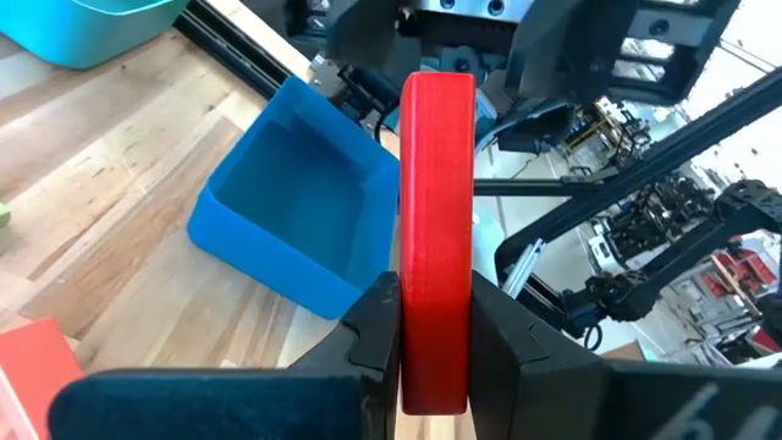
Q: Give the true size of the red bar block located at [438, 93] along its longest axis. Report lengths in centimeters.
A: roughly 7.5 cm
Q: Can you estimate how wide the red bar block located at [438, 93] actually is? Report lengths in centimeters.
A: roughly 1.5 cm
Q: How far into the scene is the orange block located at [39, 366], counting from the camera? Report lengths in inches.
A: roughly 8.2 in
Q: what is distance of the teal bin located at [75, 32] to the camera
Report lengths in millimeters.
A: roughly 316 mm
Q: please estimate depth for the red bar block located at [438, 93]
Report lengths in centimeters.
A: roughly 8.5 cm
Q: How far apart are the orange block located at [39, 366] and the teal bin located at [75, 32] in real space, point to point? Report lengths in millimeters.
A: roughly 263 mm
